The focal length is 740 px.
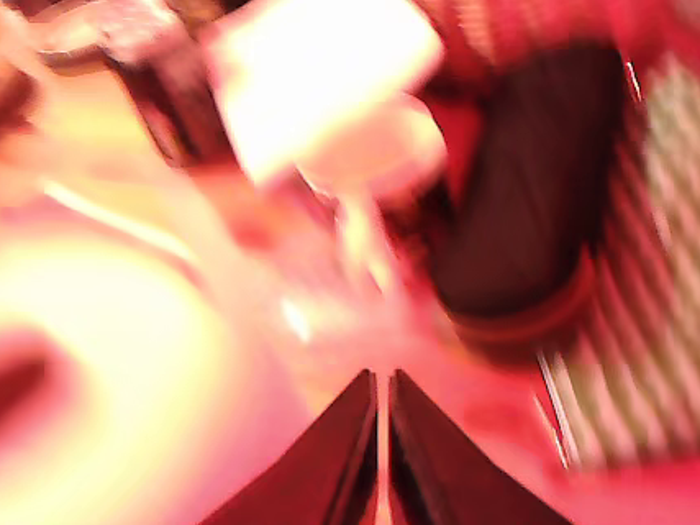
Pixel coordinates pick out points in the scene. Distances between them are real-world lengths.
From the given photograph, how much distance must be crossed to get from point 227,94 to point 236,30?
3.06 inches

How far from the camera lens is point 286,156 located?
1.522 ft

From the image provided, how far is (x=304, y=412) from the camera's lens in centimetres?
40.3

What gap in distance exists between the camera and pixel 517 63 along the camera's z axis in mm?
493

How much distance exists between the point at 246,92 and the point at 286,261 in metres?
0.138

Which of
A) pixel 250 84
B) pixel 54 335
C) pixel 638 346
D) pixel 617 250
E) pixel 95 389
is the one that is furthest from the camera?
pixel 250 84

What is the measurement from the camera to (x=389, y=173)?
400 mm

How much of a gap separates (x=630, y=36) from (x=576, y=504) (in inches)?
12.96

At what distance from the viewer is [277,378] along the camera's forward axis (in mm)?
425

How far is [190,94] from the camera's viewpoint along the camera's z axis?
56.3cm

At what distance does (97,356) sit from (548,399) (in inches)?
11.07

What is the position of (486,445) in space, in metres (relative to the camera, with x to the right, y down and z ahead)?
(0.066, 0.088, 0.360)

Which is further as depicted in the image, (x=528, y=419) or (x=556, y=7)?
(x=556, y=7)

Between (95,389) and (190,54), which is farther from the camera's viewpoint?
(190,54)

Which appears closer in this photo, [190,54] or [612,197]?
[612,197]

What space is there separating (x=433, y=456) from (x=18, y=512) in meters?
0.382

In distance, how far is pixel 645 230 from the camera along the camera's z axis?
15.61 inches

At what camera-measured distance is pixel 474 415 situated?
0.373 meters

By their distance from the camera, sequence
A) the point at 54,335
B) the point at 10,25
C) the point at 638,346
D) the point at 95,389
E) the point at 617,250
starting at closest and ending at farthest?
the point at 638,346, the point at 617,250, the point at 95,389, the point at 54,335, the point at 10,25

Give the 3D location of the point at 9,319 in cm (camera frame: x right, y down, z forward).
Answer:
(-23.9, 3.9, 53.1)

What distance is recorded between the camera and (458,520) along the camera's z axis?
82 mm

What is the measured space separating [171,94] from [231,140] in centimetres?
6.5

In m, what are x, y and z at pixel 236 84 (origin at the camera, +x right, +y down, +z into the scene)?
(-0.086, -0.135, 0.562)
